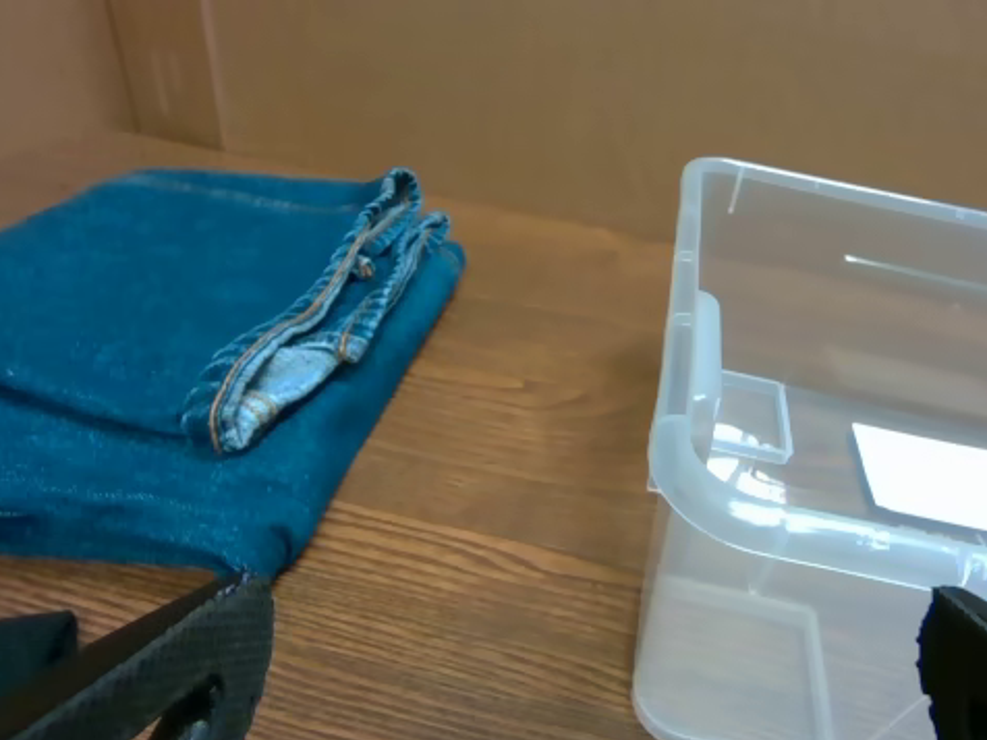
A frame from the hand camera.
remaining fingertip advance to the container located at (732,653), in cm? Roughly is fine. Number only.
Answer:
7
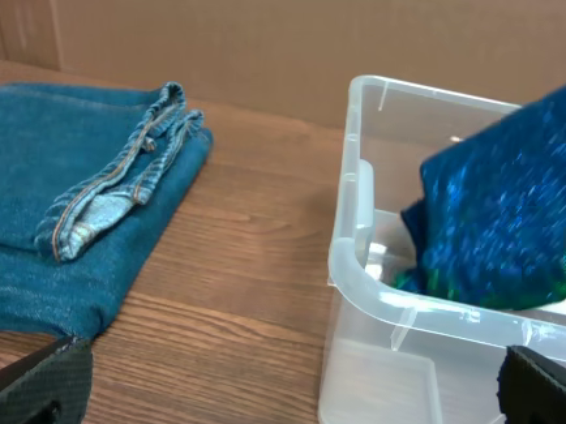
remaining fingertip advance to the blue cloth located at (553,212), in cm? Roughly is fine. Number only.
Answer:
15
